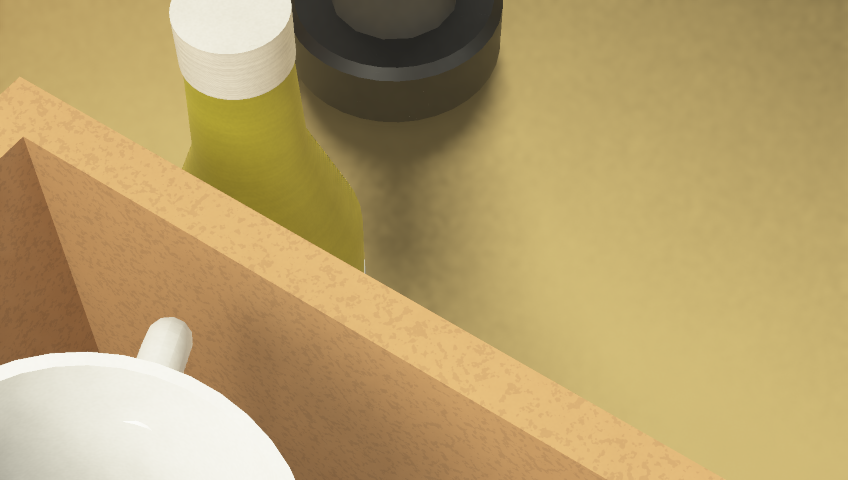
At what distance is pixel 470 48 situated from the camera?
0.613 meters

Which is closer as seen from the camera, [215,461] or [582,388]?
[215,461]

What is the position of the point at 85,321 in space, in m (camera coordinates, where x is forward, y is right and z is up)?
(0.416, -0.097, -0.023)

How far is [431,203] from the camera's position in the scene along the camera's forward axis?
60.8cm

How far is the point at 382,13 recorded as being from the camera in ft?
1.970

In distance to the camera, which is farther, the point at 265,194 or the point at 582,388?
the point at 582,388

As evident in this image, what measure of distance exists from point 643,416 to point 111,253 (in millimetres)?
254

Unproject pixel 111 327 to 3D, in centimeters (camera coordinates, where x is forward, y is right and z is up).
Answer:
(40.9, -8.8, -2.5)

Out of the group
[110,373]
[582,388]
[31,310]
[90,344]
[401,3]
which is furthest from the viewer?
[401,3]

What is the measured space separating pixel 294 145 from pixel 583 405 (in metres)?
0.122

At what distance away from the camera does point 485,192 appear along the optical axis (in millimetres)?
612

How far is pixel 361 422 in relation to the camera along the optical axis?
352 mm

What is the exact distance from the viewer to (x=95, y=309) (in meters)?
0.406

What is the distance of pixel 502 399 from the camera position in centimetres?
30.8

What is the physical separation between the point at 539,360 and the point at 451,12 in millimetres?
159

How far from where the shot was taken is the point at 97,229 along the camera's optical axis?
0.362 meters

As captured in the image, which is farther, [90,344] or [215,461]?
[90,344]

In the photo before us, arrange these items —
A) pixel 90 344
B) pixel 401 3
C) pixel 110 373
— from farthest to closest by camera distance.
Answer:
pixel 401 3, pixel 90 344, pixel 110 373

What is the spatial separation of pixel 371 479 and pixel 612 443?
0.093 meters

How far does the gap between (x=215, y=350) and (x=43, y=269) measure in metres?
0.052

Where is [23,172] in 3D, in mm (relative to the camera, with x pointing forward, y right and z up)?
(354, -98, 17)

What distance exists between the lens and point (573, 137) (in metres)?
0.629
